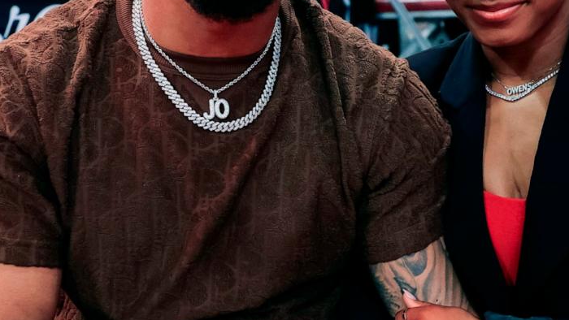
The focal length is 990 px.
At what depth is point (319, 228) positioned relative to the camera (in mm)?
1657

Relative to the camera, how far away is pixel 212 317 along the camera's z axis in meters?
1.64

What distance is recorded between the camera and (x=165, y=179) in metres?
1.60

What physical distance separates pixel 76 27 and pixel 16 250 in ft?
1.25

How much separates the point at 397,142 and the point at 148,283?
1.52ft

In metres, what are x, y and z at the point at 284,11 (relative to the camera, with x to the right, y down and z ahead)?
(0.00, -0.26, 1.76)

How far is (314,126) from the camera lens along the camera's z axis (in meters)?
1.66

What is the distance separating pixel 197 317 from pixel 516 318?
503mm

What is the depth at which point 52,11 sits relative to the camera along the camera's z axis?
170 centimetres

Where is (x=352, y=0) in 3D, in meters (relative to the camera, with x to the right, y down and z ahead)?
(0.34, -0.80, 4.96)

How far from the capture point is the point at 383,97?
1662 millimetres

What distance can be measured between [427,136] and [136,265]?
522 millimetres

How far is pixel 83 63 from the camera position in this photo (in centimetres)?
158

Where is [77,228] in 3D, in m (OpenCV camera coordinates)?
(-0.32, 0.11, 1.58)

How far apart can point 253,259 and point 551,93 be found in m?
0.56

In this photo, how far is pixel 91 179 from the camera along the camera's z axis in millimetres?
1578

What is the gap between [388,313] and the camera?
5.51ft

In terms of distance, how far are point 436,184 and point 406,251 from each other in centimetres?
13
